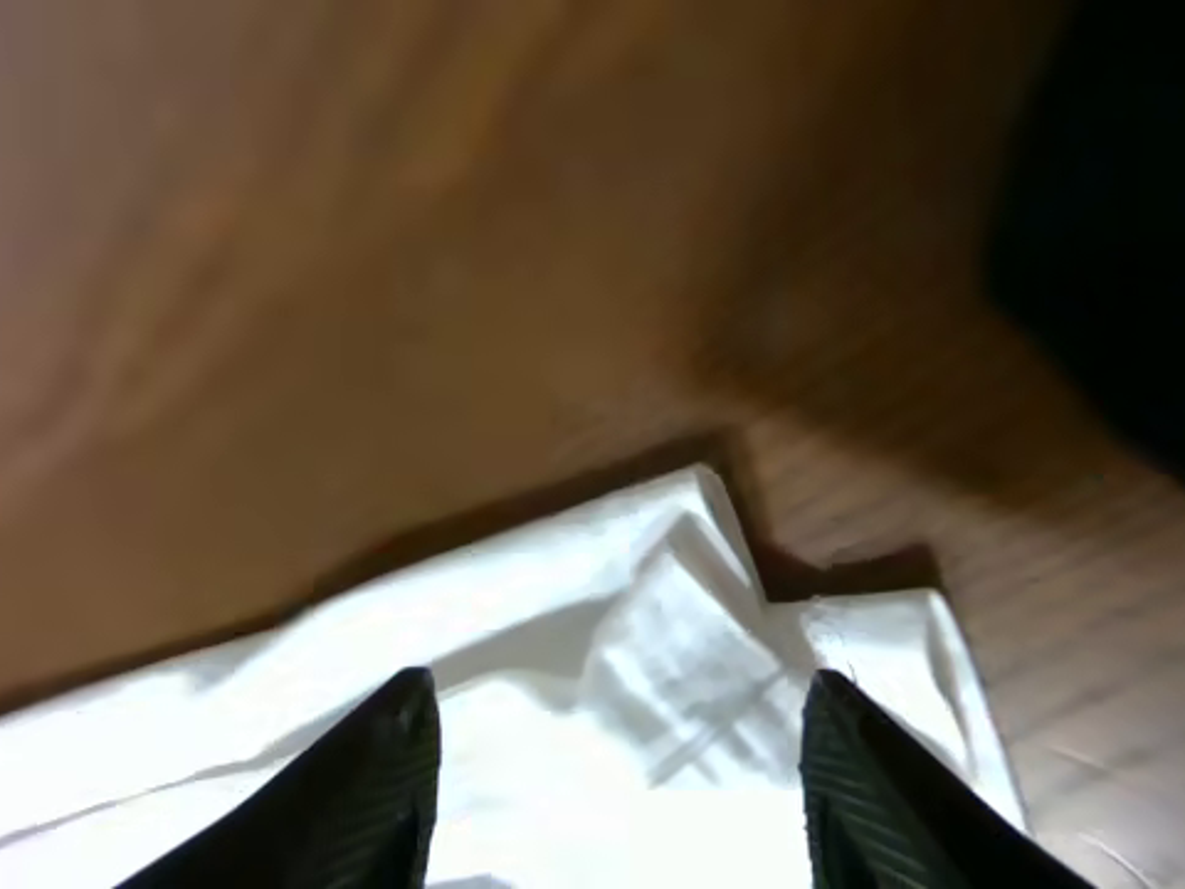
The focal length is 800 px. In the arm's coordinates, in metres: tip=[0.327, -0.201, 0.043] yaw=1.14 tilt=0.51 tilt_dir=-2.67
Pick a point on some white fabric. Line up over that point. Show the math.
White fabric: pixel (606, 645)
Going straight down, the gripper lands at: (740, 605)
Gap right in the image: about -0.025 m
Gap up in the image: about -0.012 m
Image right, in the arm's axes = (cos(yaw), sin(yaw)) = (cos(1.14), sin(1.14)) = (0.418, 0.909)
Image up, in the arm's axes = (-sin(yaw), cos(yaw)) = (-0.909, 0.418)
Move = gap right * image right + gap up * image up = -0.025 * (0.418, 0.909) + (-0.012) * (-0.909, 0.418) = (0.000, -0.028) m
Goal = tip + move = (0.327, -0.201) + (0.000, -0.028) = (0.327, -0.229) m
Distance to move = sqrt(0.000^2 + (-0.028)^2) = 0.028 m
Already lined up (within 0.02 m)? 0.028 >= 0.02, so no
